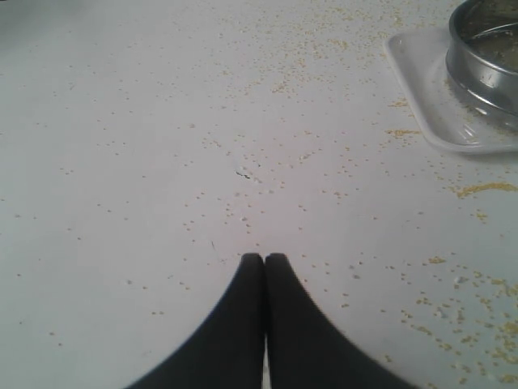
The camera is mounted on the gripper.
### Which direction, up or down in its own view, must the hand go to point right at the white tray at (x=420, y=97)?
Up.

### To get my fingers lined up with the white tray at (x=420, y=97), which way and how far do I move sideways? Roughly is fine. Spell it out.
Fifteen centimetres right.

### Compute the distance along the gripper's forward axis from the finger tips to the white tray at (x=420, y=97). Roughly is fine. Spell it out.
Twenty-seven centimetres.

